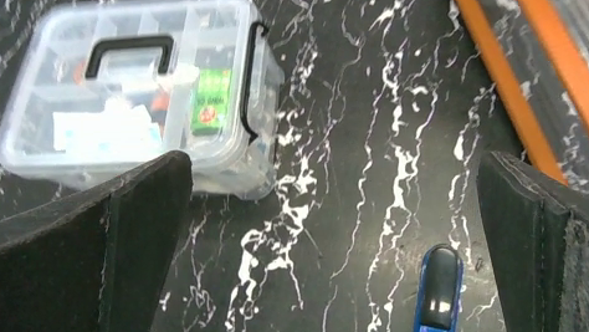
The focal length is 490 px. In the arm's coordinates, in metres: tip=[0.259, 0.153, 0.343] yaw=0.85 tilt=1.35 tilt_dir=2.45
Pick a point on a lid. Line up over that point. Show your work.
Lid: at (126, 82)
Going straight down, the gripper lands at: (402, 286)
Error right in the image: about -0.221 m
Error up in the image: about 0.157 m
Image right, in the arm's axes = (cos(yaw), sin(yaw)) = (cos(0.85), sin(0.85)) = (0.660, 0.751)
Image up, in the arm's axes = (-sin(yaw), cos(yaw)) = (-0.751, 0.660)
Move = error right * image right + error up * image up = -0.221 * (0.660, 0.751) + 0.157 * (-0.751, 0.660) = (-0.264, -0.062) m
Target = tip + move = (0.259, 0.153) + (-0.264, -0.062) = (-0.005, 0.091) m
Length of the move = sqrt((-0.264)^2 + (-0.062)^2) = 0.271 m
Lined up before the move (within 0.02 m)? 0.271 >= 0.02, so no
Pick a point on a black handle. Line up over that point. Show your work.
Black handle: at (158, 41)
Going straight down, the gripper lands at: (402, 286)
Error right in the image: about -0.197 m
Error up in the image: about 0.197 m
Image right, in the arm's axes = (cos(yaw), sin(yaw)) = (cos(0.85), sin(0.85)) = (0.660, 0.751)
Image up, in the arm's axes = (-sin(yaw), cos(yaw)) = (-0.751, 0.660)
Move = error right * image right + error up * image up = -0.197 * (0.660, 0.751) + 0.197 * (-0.751, 0.660) = (-0.278, -0.018) m
Target = tip + move = (0.259, 0.153) + (-0.278, -0.018) = (-0.019, 0.135) m
Length of the move = sqrt((-0.278)^2 + (-0.018)^2) = 0.279 m
Lined up before the move (within 0.02 m)? 0.279 >= 0.02, so no
